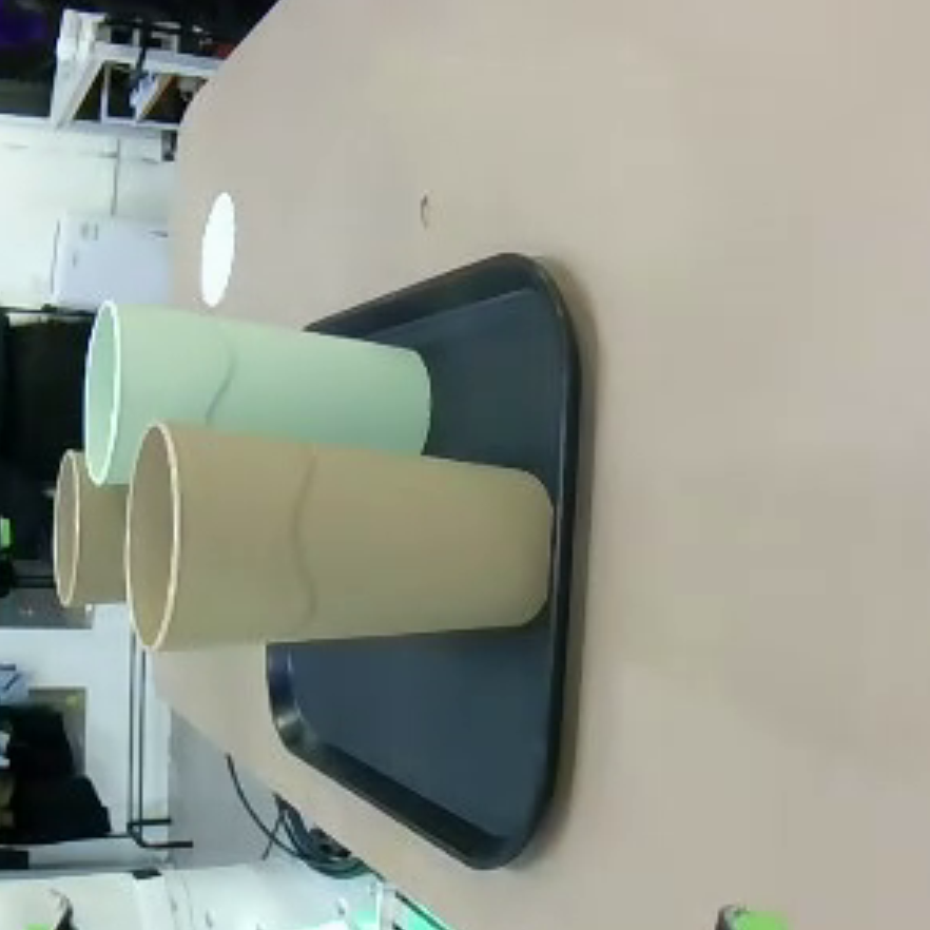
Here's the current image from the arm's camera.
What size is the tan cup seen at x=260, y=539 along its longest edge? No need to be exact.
0.17 metres

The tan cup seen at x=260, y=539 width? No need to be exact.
0.07 metres

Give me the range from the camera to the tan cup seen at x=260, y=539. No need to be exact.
0.39 metres

